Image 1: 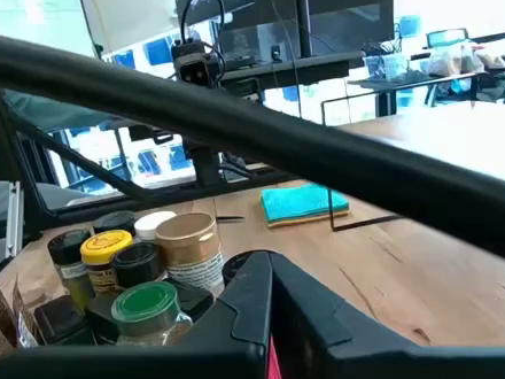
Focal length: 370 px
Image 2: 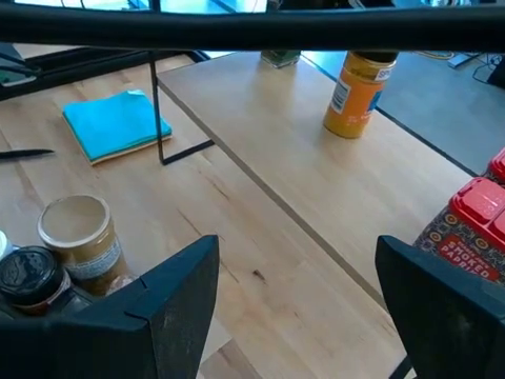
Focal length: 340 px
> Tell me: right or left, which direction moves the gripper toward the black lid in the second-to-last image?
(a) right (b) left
b
